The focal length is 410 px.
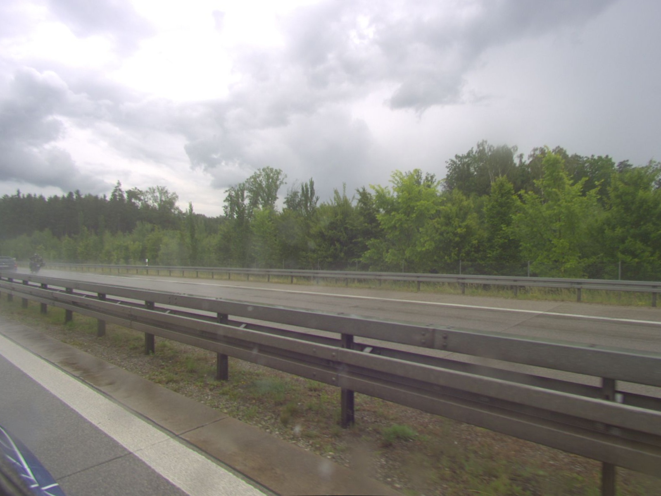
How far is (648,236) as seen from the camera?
14.6 m

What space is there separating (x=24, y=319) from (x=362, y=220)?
18.2 metres

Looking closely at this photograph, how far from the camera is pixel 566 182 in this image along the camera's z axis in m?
16.6

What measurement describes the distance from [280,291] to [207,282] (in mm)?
10278

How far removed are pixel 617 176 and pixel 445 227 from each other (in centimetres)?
756

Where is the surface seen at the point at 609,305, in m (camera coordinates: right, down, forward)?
(8.54, 1.70, 12.38)

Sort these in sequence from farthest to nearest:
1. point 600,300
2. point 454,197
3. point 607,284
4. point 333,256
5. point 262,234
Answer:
point 262,234 > point 333,256 > point 454,197 > point 600,300 > point 607,284

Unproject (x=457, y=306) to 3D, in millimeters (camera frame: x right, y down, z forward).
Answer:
(3961, 1778, 12683)

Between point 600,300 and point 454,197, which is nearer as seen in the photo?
point 600,300

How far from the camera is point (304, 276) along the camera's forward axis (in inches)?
860

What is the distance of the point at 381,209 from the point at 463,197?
5393mm

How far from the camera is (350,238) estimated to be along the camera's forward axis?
23.9 meters

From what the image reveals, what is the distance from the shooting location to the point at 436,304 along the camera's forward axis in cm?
1328

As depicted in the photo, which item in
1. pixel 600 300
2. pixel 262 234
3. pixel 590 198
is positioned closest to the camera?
pixel 600 300

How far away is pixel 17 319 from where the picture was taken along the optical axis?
32.6 feet

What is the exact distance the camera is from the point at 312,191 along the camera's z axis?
27.0 m

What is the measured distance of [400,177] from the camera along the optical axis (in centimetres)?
2146

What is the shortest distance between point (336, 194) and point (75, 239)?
164 feet

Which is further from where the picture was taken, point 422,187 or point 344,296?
point 422,187

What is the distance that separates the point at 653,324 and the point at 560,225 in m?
7.65

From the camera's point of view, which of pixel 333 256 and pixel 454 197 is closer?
pixel 454 197

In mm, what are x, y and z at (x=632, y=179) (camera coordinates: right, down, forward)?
(11157, -2454, 14894)

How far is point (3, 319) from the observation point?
969cm
